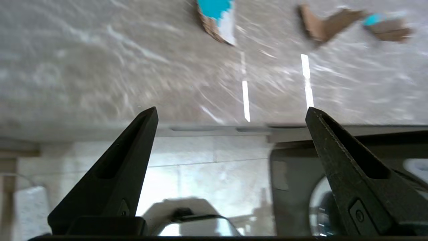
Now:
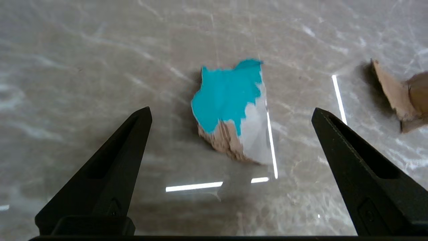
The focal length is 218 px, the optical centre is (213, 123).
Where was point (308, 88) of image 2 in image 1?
[260, 12]
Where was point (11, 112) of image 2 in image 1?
out of view
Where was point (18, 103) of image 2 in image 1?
out of view
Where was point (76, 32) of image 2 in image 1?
out of view
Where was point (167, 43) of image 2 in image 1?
out of view
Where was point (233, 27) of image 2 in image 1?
out of view
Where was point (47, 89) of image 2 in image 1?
out of view
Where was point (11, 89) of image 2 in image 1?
out of view
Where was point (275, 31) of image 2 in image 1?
out of view
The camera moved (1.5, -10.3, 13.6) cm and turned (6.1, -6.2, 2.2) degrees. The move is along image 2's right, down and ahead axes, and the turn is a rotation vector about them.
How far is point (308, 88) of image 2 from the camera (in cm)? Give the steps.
Same point in image 1: (260, 12)
Lens distortion: small
Without the rotation = (260, 12) rotated by (-6.1, 6.2, -2.2) degrees = (279, 35)
Parallax in y = 35 − 88 = -53 px
Pixels from centre = 35 − 123 = -88 px
Depth = (focal length × move down − pixels from centre × move ahead) ÷ parallax = (218 × (-10.3) − (-88) × 13.6) ÷ (-53) = (-2245.4 − (-1196.8)) ÷ (-53) = -1048.6 ÷ (-53) = 19.8 cm
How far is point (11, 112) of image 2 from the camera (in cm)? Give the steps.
Same point in image 1: out of view, so can't triangulate
Depth ≈ 11.2 cm
